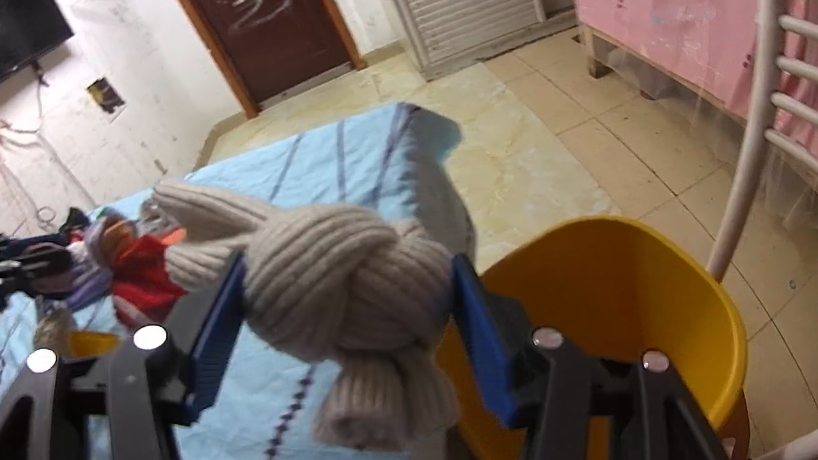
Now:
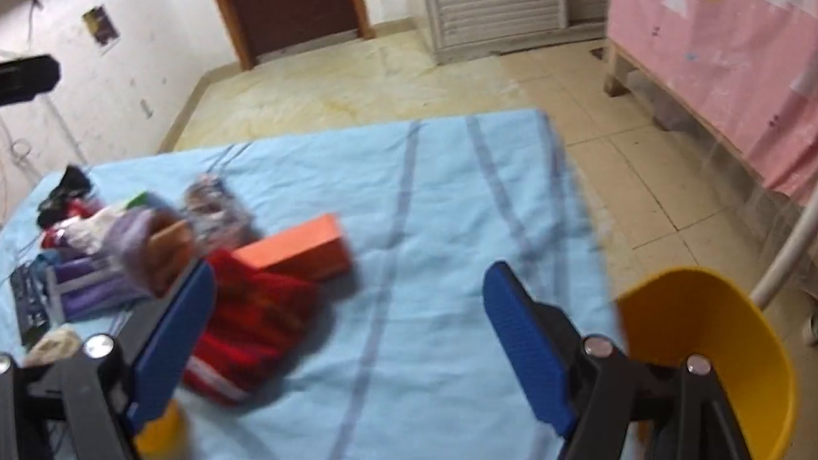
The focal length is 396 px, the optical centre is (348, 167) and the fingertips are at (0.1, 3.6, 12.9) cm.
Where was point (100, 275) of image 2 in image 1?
[87, 274]
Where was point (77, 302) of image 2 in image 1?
[74, 297]
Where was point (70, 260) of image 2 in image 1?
[73, 272]
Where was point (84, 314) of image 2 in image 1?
[80, 304]
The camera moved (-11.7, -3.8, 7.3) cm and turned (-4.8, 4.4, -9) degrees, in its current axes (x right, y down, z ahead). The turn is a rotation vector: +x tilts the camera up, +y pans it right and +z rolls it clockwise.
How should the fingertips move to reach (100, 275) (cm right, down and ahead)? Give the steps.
Same point in image 1: (87, 274)
Lens distortion: large, but it mostly cancels out here
Without the rotation = (87, 274) rotated by (4.8, -4.4, 9) degrees = (34, 198)
Disparity in y = 198 - 275 = -77 px
Pixels from centre = 198 - 167 = 31 px
Depth = (focal length * move down - pixels from centre * move ahead) / disparity = (396 * (-3.8) - 31 * 7.3) / (-77) = (-1504.8 - 226.3) / (-77) = -1731.1 / (-77) = 22.5 cm
Right of the camera: about -17.1 cm
Down from the camera: about 7.4 cm
From the fingertips = (right, down, depth) - fingertips = (-17.1, 7.4, 22.5) - (0.1, 3.6, 12.9) = (-17.2, 3.8, 9.6) cm
Between the fingers? no
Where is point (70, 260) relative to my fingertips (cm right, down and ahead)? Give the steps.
Same point in image 1: (73, 272)
Lens distortion: large, but it mostly cancels out here
Without the rotation = (73, 272) rotated by (4.8, -4.4, 9) degrees = (19, 194)
Disparity in y = 194 - 260 = -66 px
Pixels from centre = 194 - 167 = 27 px
Depth = (focal length * move down - pixels from centre * move ahead) / disparity = (396 * (-3.8) - 27 * 7.3) / (-66) = (-1504.8 - 197.1) / (-66) = -1701.9 / (-66) = 25.8 cm
Right of the camera: about -22.8 cm
Down from the camera: about 7.6 cm
From the fingertips = (right, down, depth) - fingertips = (-22.8, 7.6, 25.8) - (0.1, 3.6, 12.9) = (-22.9, 4.0, 12.9) cm
Between the fingers? no
